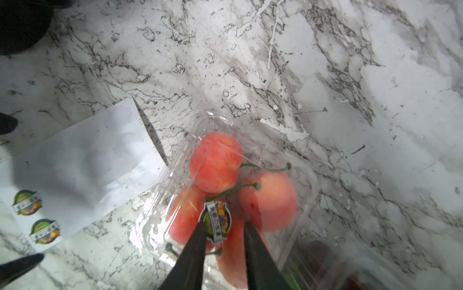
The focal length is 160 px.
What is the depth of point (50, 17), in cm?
14.0
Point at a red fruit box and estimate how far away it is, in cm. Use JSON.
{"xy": [232, 180], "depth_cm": 11.3}
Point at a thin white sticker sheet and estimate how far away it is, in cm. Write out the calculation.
Position in the image: (82, 172)
Edge pixels: (58, 133), (102, 217)
Apparent size = sqrt((102 - 58)^2 + (217 - 133)^2) = 95 px
Actual size: about 7.7 cm
Depth = focal length * actual size / apparent size = 160 * 7.7 / 95 = 13.0 cm
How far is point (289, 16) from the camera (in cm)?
16.2
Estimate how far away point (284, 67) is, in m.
0.159
